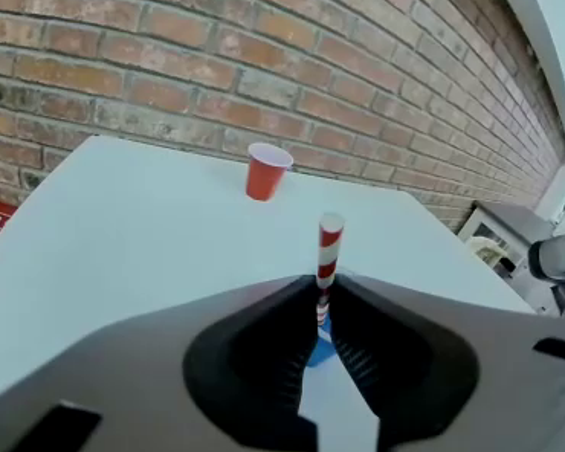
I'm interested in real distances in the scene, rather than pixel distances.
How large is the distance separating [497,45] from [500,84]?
0.165m

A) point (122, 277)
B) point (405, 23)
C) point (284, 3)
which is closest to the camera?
point (122, 277)

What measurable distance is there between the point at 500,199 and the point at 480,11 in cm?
117.5

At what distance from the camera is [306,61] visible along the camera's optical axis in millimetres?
369

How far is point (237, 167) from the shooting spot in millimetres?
459

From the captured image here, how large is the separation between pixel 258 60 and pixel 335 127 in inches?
8.96

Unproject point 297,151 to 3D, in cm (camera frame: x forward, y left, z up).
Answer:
(50.3, -3.0, 16.6)

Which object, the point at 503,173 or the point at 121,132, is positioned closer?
the point at 121,132

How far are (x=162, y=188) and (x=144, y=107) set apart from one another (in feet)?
0.564

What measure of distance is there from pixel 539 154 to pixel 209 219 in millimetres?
1959

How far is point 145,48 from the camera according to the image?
0.973ft

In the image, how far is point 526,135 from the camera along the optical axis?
2.426 ft

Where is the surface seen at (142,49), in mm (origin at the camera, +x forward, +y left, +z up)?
(297, 253, 277)

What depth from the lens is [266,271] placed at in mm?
290

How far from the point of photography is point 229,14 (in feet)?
0.942

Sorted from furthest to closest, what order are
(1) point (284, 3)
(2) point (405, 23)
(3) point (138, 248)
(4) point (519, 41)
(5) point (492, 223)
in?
(5) point (492, 223) > (4) point (519, 41) > (2) point (405, 23) > (1) point (284, 3) > (3) point (138, 248)

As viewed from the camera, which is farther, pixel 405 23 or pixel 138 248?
pixel 405 23

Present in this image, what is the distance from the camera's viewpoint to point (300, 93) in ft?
1.354

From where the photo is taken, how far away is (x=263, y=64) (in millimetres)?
359

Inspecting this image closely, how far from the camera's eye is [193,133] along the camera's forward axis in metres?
0.421

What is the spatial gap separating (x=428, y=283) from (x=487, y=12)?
0.781 m

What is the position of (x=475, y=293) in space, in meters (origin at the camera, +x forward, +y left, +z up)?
(0.348, -0.345, -0.148)
